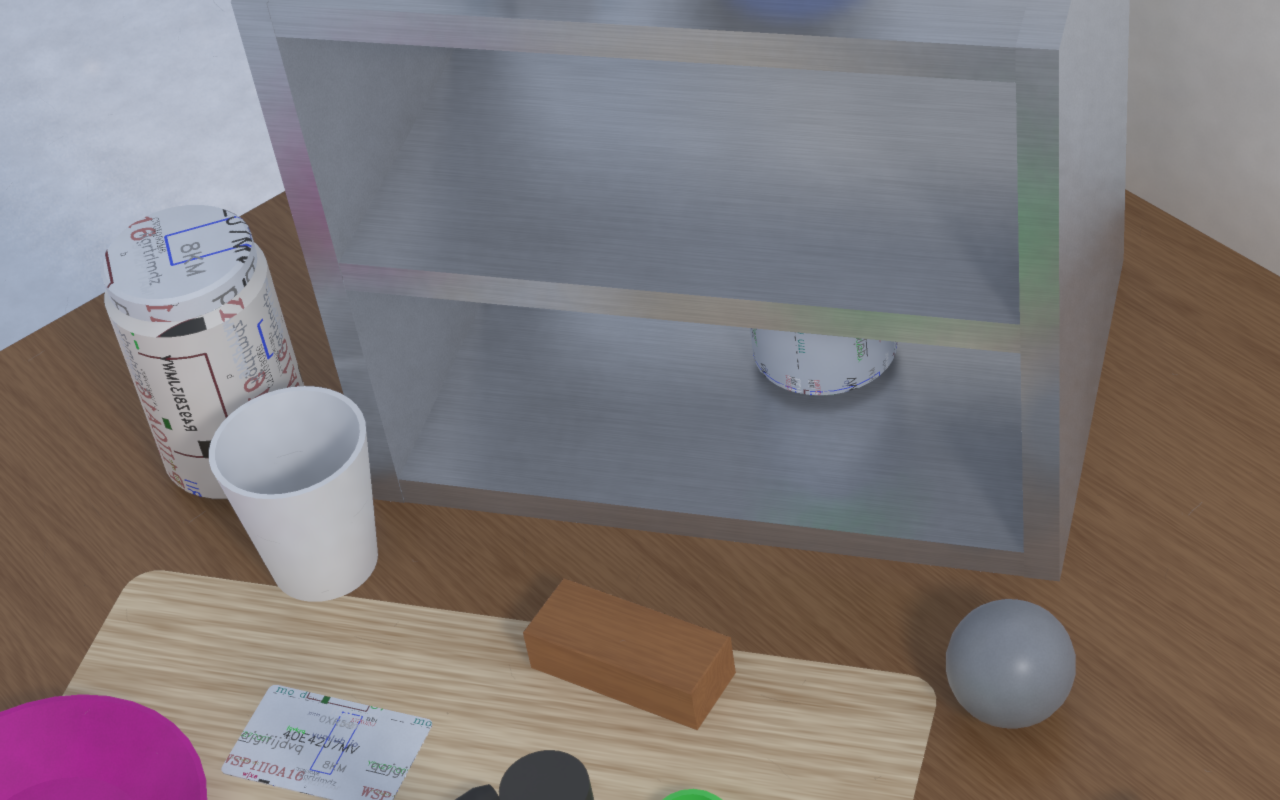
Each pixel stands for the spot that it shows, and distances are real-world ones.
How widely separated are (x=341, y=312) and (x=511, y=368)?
148mm

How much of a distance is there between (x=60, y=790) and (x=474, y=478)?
9.87 inches

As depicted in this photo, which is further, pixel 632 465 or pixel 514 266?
pixel 632 465

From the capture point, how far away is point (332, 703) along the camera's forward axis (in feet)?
3.64

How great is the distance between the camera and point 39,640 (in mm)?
1164

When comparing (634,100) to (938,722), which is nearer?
(938,722)

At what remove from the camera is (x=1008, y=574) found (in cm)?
111.8

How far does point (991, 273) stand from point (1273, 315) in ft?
0.85

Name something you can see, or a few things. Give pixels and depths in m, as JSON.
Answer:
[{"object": "jar", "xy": [195, 329], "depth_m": 1.135}, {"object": "block", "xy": [630, 653], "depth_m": 1.075}]

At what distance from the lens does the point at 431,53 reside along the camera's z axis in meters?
1.18

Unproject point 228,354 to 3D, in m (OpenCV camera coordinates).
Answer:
(-0.200, -0.022, 1.151)

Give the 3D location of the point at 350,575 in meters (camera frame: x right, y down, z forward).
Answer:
(-0.141, 0.086, 1.153)

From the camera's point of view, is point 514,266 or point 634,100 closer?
point 514,266

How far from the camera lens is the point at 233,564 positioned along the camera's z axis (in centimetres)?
118.5

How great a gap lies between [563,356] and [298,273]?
0.19m

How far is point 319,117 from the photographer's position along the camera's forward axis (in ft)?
3.47

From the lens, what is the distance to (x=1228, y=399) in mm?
1183

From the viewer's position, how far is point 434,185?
3.696ft
